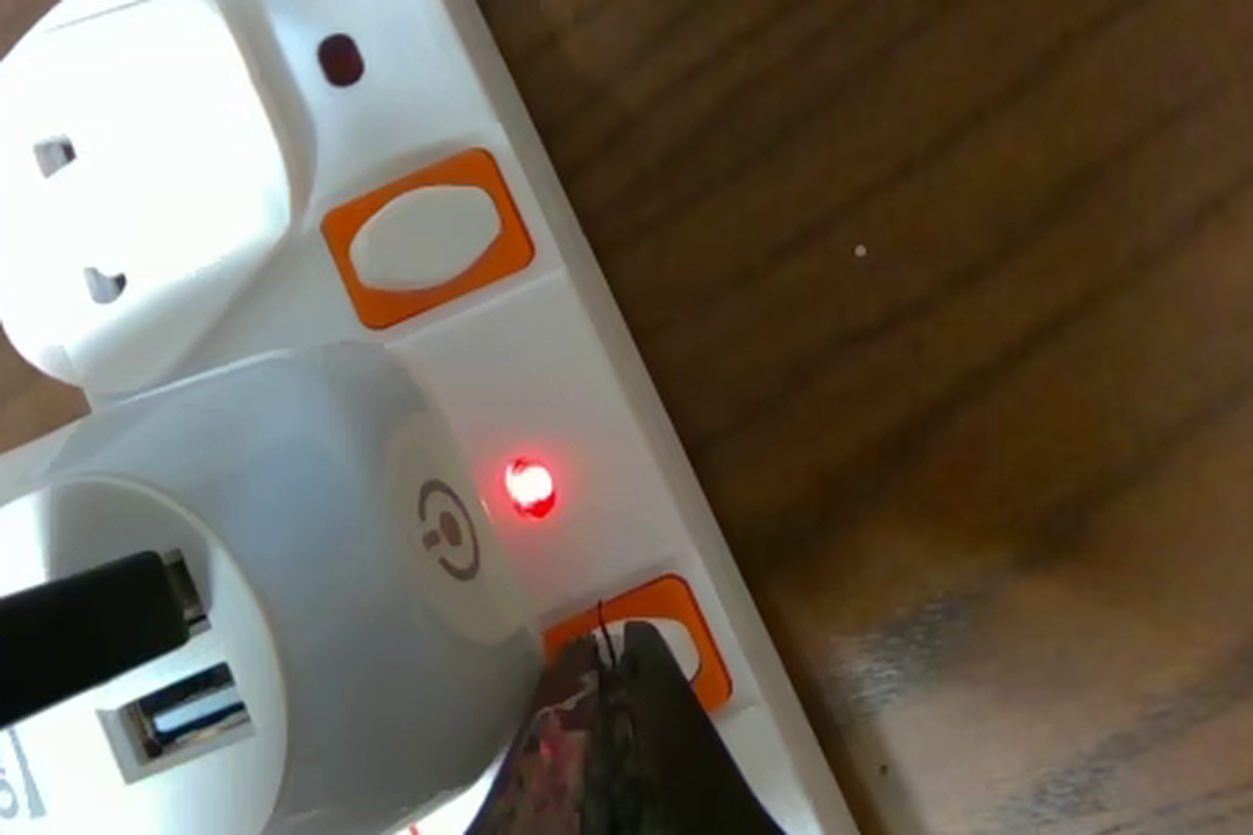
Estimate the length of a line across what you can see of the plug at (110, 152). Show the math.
True size ≈ 4.5 cm
Edges: (61, 25), (186, 349)
Size in pixels = sqrt((186 - 61)^2 + (349 - 25)^2) = 347 px
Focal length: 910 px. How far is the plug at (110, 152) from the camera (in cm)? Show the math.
Depth = focal length * true size / size in pixels = 910 * 4.5 / 347 = 11.8 cm
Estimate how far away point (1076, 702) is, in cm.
11.0
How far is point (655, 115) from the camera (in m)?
0.122
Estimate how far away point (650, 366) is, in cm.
12.3
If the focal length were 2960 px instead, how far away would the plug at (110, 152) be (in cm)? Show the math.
Depth = focal length * true size / size in pixels = 2960 * 4.5 / 347 = 38.4 cm
